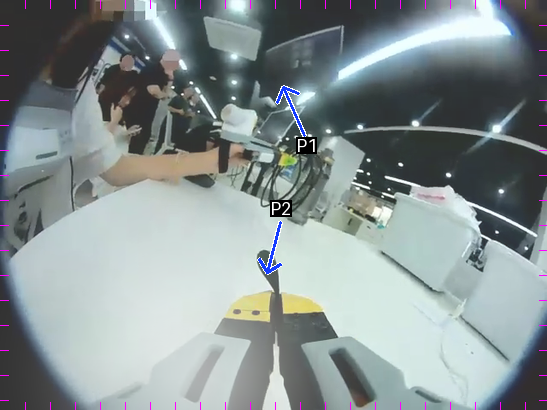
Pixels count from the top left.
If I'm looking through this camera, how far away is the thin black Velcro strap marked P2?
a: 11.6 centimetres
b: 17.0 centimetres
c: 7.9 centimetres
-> a
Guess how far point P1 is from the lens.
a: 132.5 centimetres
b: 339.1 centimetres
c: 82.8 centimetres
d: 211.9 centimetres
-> c
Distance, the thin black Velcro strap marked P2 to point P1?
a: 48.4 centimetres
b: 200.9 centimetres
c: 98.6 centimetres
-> c
